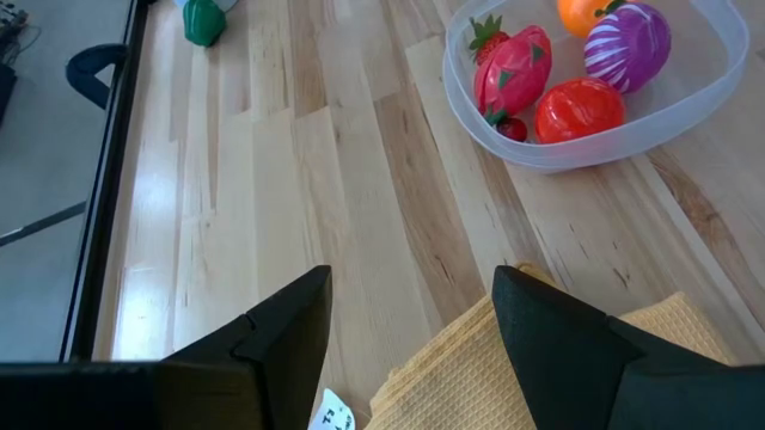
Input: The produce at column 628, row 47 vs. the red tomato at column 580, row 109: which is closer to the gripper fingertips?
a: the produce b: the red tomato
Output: b
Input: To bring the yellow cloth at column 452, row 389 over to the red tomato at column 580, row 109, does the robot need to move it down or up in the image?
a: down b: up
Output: b
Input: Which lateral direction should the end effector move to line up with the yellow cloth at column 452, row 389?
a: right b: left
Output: a
